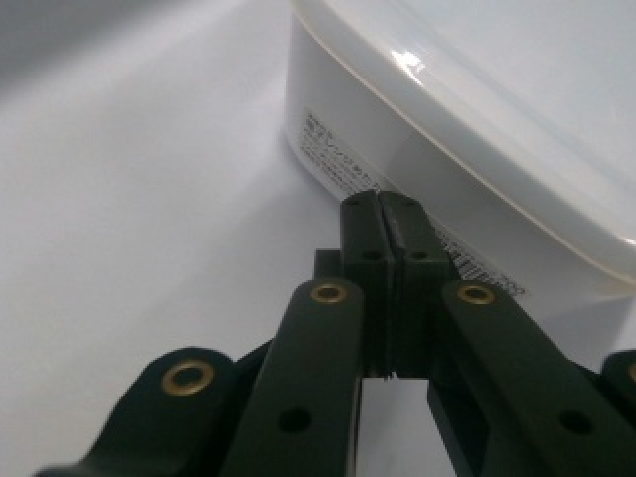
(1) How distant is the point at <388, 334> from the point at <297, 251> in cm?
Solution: 5.1 centimetres.
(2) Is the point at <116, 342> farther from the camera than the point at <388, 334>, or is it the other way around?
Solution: The point at <116, 342>.
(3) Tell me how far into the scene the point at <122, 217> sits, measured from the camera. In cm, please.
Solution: 12.5 centimetres.
